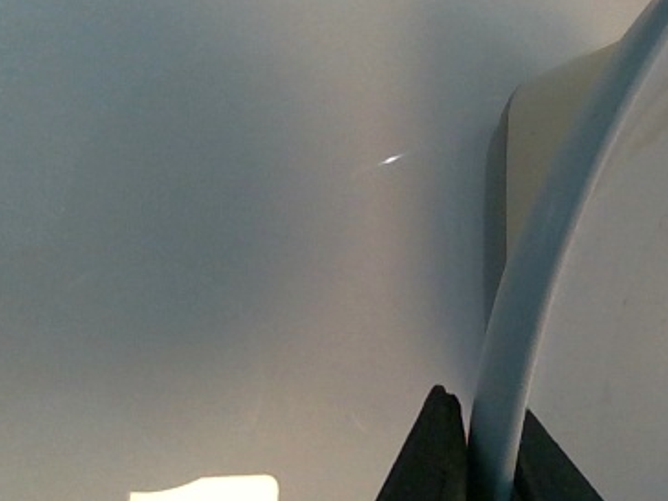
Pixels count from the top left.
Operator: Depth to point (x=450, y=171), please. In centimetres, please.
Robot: 43.7 cm or so.
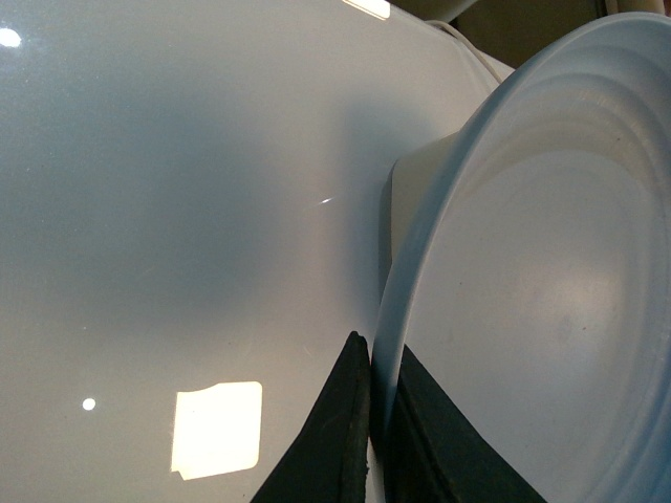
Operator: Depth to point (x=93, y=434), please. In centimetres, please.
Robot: 28.4 cm or so.
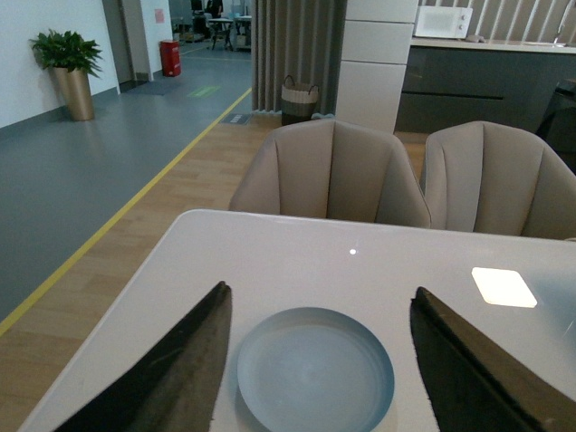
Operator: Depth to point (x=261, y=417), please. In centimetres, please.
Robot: 39.9 cm or so.
